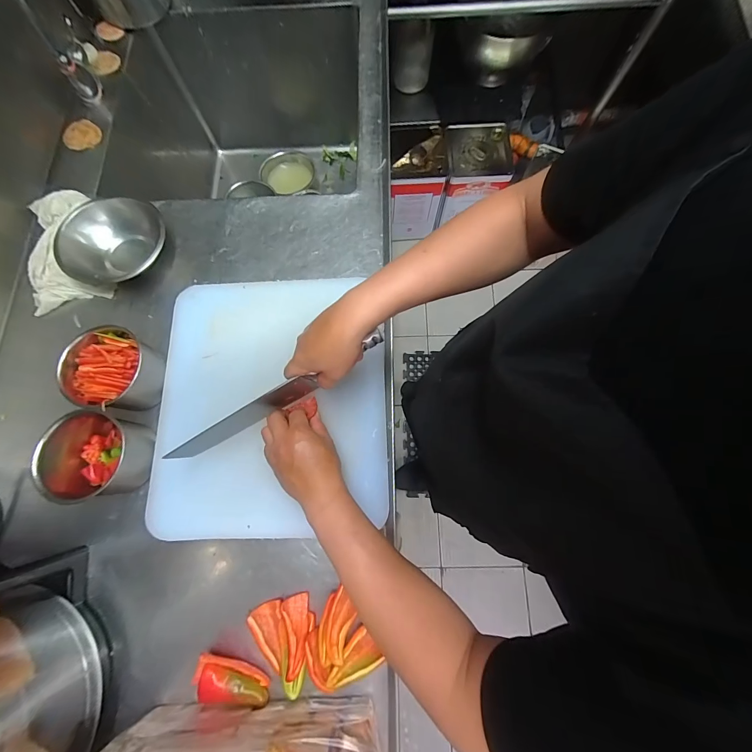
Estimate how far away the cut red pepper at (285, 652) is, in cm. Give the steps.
Endpoints: (267, 601), (297, 698)
Physical span ≈ 13.5 cm
Span in the image = sqrt((297 - 267)^2 + (698 - 601)^2) = 102 px
Focal length ≈ 330 px
Depth = focal length * physical span / span in the image = 330 * 13.5 / 102 = 43.7 cm
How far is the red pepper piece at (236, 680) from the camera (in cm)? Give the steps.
Endpoints: (192, 680), (270, 680)
Physical span ≈ 10.1 cm
Span in the image = 270 - 192 = 78 px
Depth = focal length * physical span / span in the image = 330 * 10.1 / 78 = 42.7 cm
